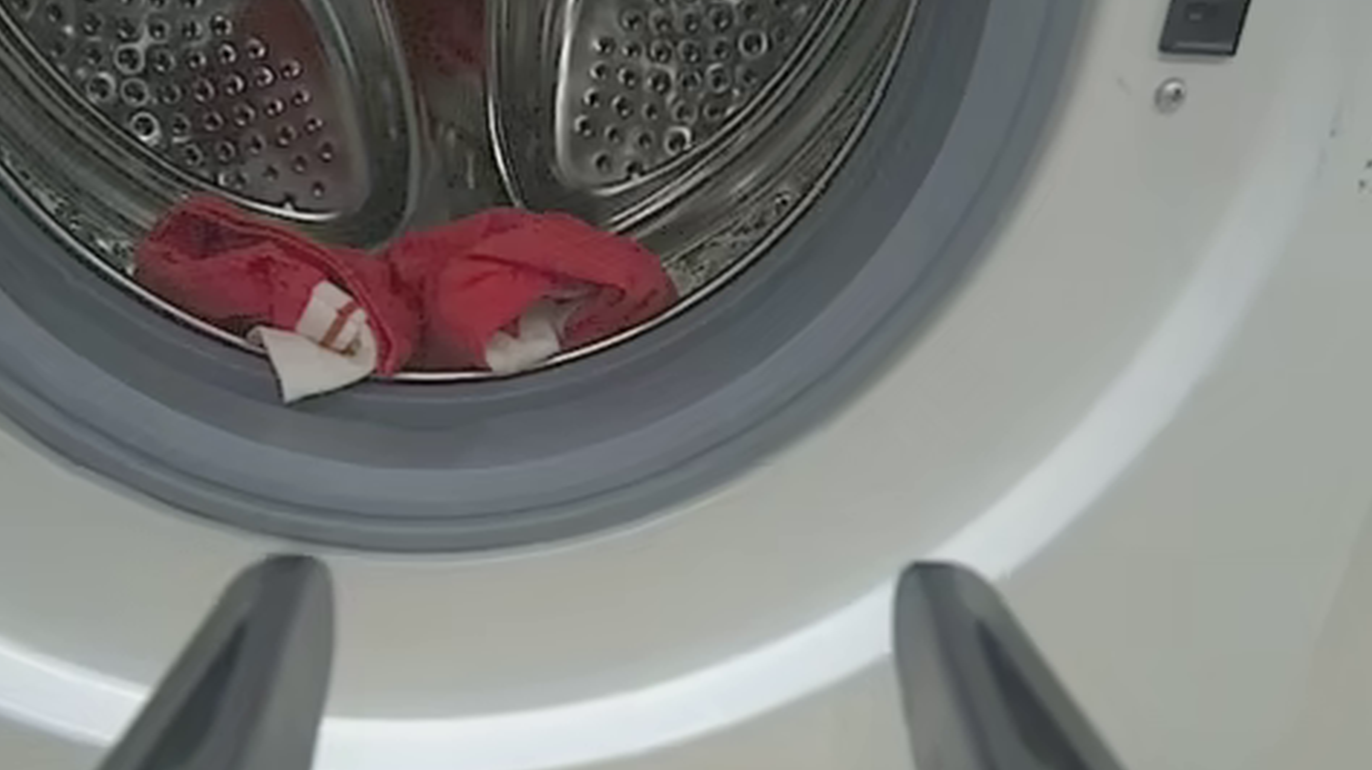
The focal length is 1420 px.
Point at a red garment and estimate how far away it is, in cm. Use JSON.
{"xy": [513, 259], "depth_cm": 43.8}
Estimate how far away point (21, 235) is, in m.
0.372
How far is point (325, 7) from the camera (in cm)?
66.9
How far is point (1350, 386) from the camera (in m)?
0.390
